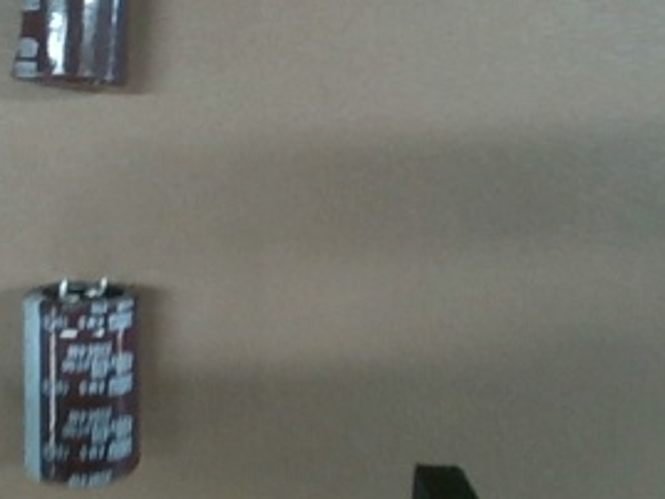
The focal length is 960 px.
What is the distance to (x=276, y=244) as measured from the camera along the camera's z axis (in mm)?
267

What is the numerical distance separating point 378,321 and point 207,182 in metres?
0.062

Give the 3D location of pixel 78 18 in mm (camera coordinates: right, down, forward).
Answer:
(-61, -55, 220)

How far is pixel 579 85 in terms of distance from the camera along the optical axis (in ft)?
0.907

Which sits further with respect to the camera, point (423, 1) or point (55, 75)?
point (423, 1)

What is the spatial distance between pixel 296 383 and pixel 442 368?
4.1 cm

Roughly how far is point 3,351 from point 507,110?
154mm

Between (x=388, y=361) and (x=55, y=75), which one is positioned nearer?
(x=55, y=75)

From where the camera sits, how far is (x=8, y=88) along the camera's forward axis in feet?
0.808

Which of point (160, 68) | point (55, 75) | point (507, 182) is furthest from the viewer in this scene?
point (507, 182)

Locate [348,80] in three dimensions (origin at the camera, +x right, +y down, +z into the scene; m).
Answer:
(0.004, -0.046, 0.264)

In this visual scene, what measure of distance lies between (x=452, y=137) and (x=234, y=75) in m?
0.063

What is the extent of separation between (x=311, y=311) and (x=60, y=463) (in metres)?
0.079

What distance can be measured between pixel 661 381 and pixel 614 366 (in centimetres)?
1.5

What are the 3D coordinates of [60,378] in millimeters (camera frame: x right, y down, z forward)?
(-67, 32, 233)

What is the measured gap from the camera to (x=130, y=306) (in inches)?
9.42

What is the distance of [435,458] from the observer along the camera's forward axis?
285 mm

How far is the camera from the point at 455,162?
27.3 centimetres

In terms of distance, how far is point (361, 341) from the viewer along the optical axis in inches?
10.84

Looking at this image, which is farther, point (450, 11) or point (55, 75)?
point (450, 11)

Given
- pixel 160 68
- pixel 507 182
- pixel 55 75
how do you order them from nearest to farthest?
pixel 55 75, pixel 160 68, pixel 507 182

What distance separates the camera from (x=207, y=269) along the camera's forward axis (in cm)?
26.4

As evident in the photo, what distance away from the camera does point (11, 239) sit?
253 millimetres
